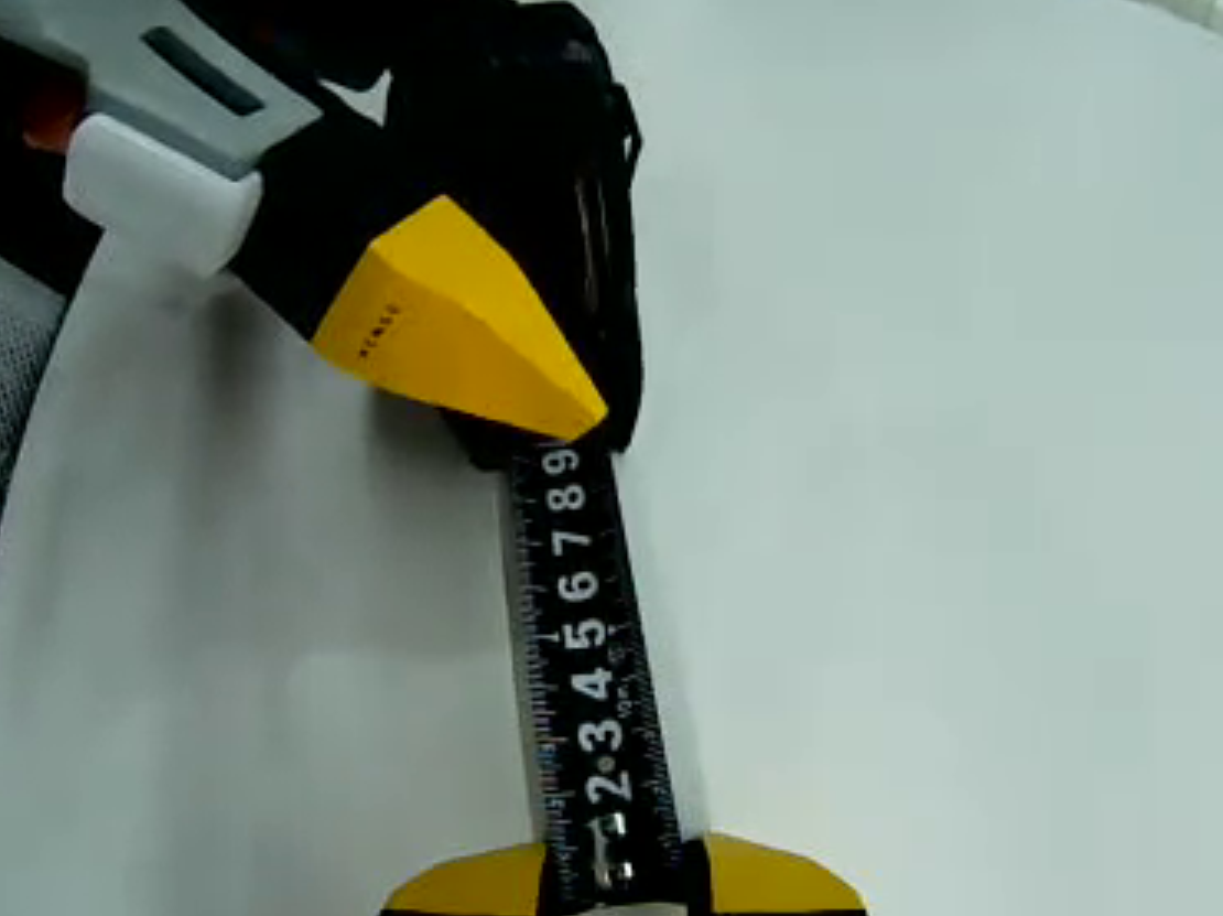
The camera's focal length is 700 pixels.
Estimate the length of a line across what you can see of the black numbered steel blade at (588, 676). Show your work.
Actual size ≈ 2.2 cm
Endpoints: (520, 687), (648, 667)
Apparent size = √((648 − 520)² + (687 − 667)²) = 130 px
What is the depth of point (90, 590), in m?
0.149
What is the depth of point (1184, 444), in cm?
15.5
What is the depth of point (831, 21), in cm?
26.6
